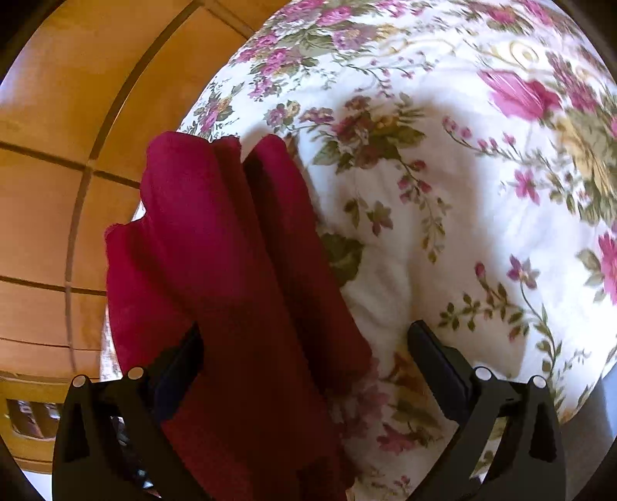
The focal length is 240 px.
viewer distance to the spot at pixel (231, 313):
4 in
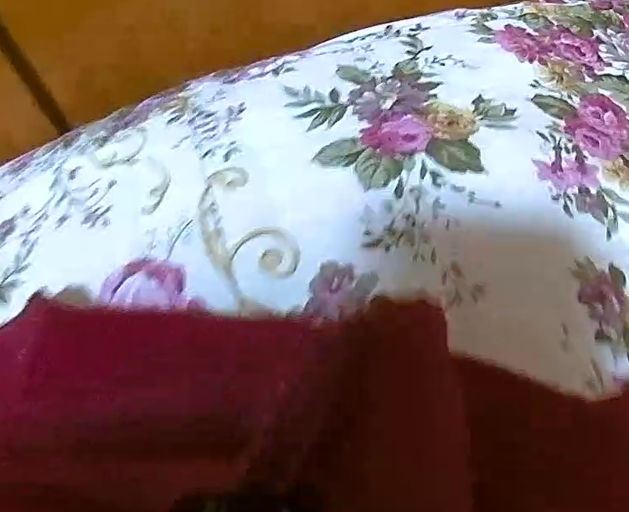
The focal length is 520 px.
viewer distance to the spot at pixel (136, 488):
5 in
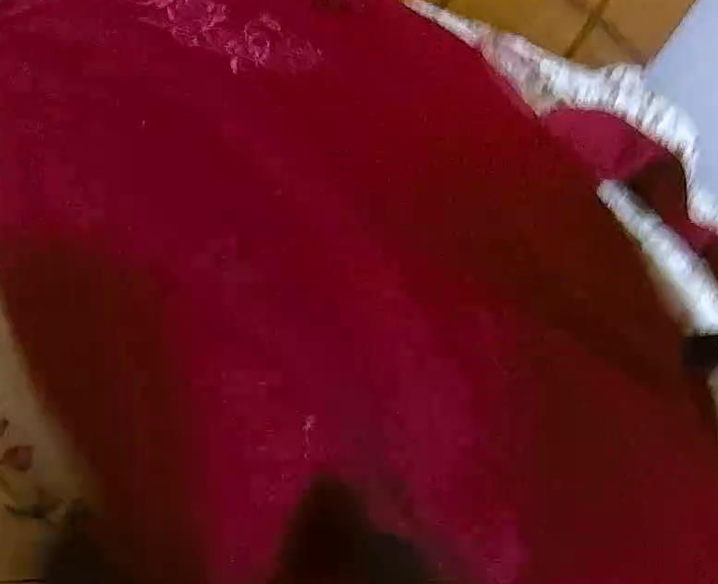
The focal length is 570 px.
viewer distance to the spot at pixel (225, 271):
6 in
